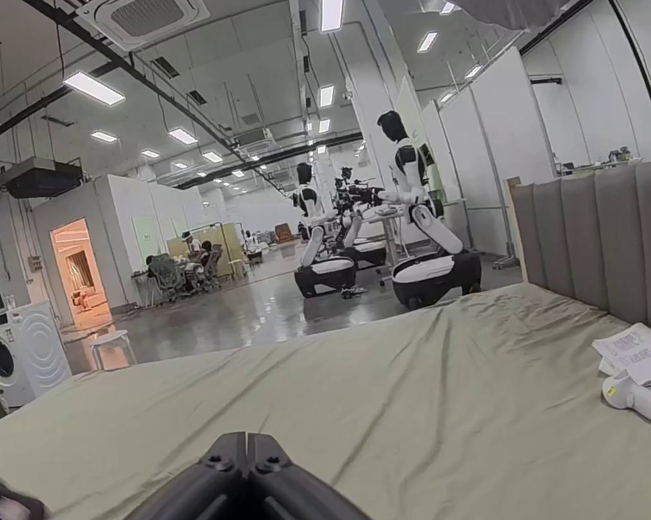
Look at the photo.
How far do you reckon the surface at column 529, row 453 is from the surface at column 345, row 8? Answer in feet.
24.9 ft.
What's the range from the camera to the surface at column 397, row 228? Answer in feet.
16.0 ft.
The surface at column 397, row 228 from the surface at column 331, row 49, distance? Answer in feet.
15.1 ft.
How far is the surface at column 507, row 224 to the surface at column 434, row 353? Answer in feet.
10.1 ft.
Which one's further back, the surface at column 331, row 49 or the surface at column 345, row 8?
The surface at column 331, row 49.
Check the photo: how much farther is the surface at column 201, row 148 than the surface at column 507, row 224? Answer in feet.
16.7 ft.
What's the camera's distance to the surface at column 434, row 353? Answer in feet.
2.9 ft.
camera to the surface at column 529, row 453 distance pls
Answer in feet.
1.4 ft.
